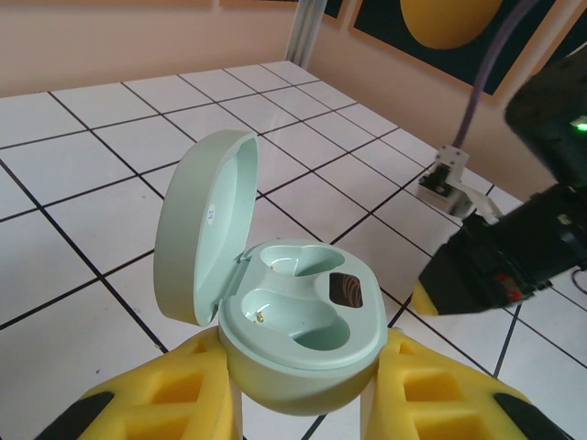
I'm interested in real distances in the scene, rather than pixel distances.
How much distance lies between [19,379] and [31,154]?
24.6cm

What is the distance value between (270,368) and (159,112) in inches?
19.84

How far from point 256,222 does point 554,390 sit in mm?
334

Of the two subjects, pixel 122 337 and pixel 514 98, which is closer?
pixel 514 98

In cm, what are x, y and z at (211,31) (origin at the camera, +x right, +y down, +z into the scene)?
(-13.9, -32.9, 62.2)

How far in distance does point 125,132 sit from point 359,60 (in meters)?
0.524

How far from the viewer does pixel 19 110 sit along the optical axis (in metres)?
0.422

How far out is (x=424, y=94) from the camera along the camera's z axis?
710mm

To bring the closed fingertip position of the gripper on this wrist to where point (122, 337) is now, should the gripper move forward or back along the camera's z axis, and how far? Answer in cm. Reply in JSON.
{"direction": "forward", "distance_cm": 17.3}

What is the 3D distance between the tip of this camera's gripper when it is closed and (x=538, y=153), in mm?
210

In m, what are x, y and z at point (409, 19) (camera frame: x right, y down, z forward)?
(0.222, -0.381, 0.677)

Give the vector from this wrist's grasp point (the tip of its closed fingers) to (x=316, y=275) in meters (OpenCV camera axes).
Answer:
(0.005, -0.020, 0.005)

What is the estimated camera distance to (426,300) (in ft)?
1.002

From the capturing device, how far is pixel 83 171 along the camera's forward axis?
37.9 centimetres

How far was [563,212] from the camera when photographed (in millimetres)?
243

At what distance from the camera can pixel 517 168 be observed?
0.652 meters

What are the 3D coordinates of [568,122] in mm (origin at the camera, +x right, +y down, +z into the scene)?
(151, -54, 196)

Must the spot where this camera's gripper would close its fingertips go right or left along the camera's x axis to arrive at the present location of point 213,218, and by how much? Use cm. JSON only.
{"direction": "left", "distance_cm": 2.3}

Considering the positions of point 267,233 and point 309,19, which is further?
point 309,19

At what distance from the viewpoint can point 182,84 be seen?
580 millimetres

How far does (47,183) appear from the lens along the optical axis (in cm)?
35.3

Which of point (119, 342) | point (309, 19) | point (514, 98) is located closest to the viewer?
point (514, 98)

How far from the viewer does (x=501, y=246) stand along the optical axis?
0.265 metres

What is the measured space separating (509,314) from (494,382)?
39.9cm

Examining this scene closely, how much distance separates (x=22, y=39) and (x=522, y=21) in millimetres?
715

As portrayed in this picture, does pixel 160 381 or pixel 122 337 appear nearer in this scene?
pixel 160 381

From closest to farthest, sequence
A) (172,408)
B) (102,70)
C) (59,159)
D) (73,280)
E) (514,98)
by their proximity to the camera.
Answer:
(172,408) < (514,98) < (73,280) < (59,159) < (102,70)
